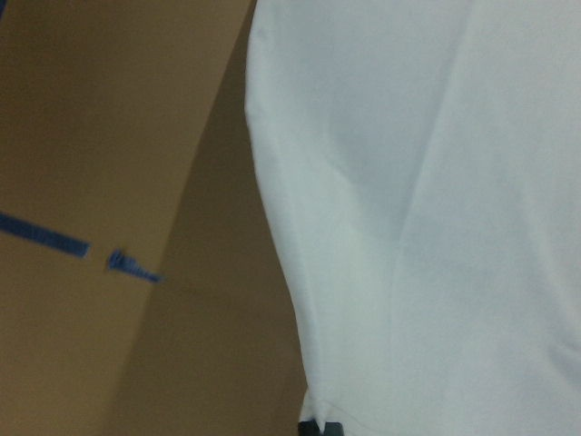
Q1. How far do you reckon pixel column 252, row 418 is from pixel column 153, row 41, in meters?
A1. 0.257 meters

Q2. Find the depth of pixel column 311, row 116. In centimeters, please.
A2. 27.6 centimeters

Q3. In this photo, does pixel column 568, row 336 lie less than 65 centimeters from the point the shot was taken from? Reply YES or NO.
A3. YES

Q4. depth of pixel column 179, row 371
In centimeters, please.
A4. 28.2 centimeters

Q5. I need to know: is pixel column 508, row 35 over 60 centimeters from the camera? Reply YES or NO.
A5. NO

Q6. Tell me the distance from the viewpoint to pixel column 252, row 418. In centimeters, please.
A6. 29.5 centimeters

